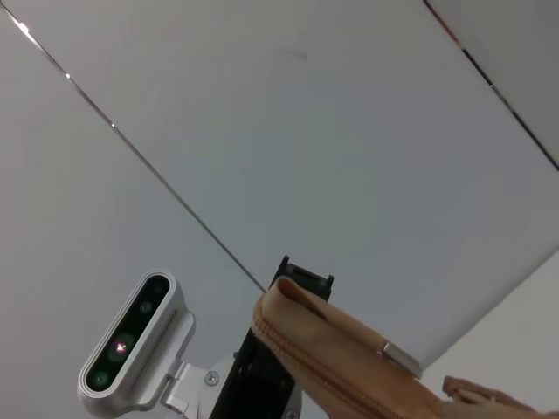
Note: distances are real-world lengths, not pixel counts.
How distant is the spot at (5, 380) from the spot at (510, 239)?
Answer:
Somewhere around 67.9 cm.
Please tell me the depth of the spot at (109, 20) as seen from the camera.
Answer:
I'd say 63.4 cm.
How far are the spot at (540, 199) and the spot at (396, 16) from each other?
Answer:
Around 30.2 cm.
